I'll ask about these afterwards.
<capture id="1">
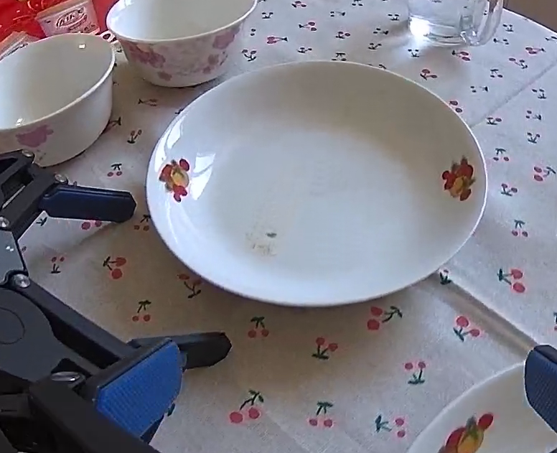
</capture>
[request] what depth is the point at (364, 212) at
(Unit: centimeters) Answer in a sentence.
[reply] Along the camera's viewing axis, the point at (364, 212) is 29.8 cm out.
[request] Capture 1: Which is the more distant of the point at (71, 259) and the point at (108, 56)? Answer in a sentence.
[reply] Depth comparison of the point at (71, 259) and the point at (108, 56): the farther is the point at (108, 56).
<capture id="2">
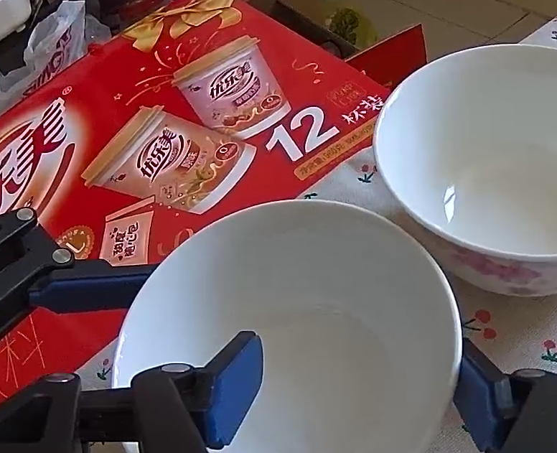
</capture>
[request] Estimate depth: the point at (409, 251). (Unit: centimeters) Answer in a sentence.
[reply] The camera is separated from the point at (409, 251) by 15.7 cm.
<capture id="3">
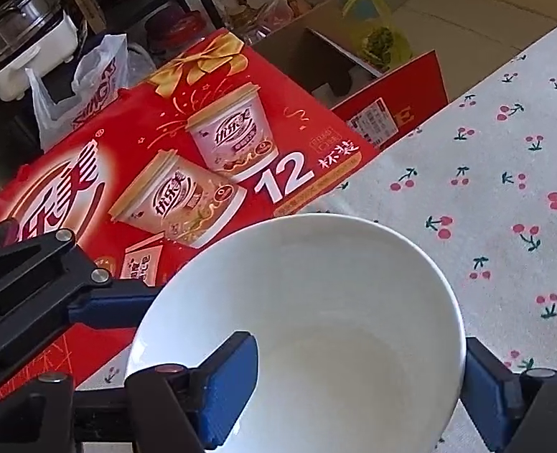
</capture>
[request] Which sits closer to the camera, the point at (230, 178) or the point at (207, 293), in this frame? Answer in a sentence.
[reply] In the depth comparison of the point at (230, 178) and the point at (207, 293), the closer one is the point at (207, 293).
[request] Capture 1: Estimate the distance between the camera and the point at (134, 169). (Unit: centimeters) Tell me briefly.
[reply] The depth of the point at (134, 169) is 33.7 cm.
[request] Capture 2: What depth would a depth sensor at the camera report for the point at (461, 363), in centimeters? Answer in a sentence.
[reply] Relative to the camera, the point at (461, 363) sits at a depth of 12.0 cm.
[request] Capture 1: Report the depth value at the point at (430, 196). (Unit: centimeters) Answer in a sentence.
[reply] The point at (430, 196) appears at a camera distance of 29.4 cm.
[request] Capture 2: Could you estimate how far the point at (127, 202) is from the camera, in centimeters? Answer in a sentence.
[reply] The distance from the camera to the point at (127, 202) is 34.2 cm.
